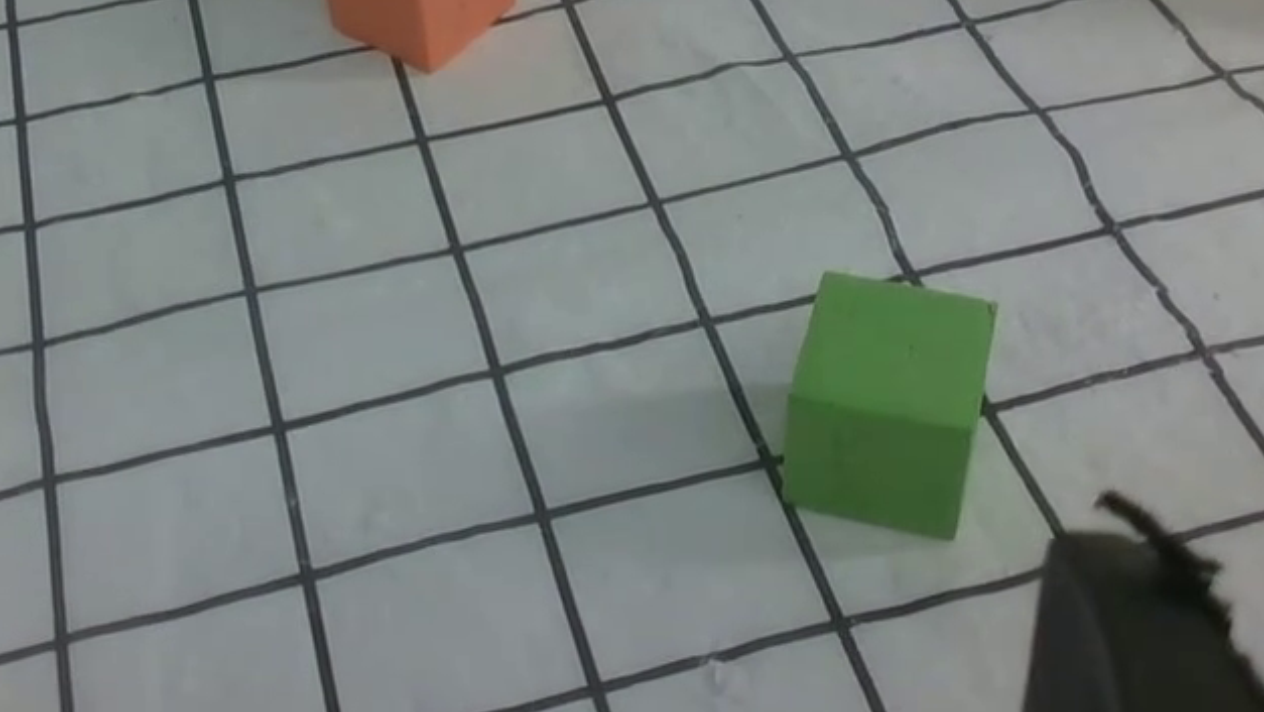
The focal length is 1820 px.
In reality, the green cube is 3 centimeters wide.
